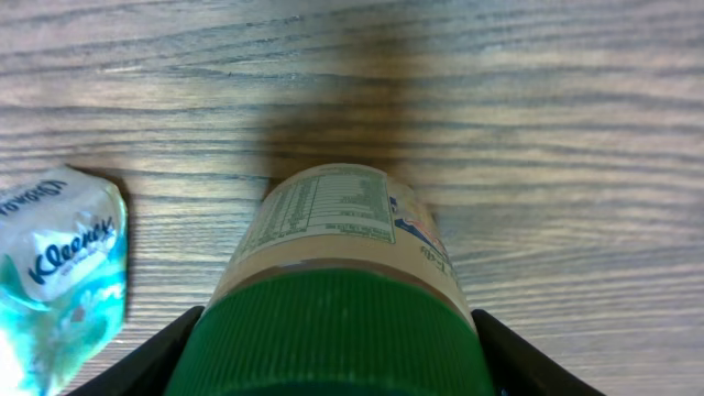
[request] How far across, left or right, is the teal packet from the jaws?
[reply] 8.4 cm to the left
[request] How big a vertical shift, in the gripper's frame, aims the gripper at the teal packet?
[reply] 2.4 cm up
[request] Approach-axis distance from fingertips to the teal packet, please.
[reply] 2.1 cm
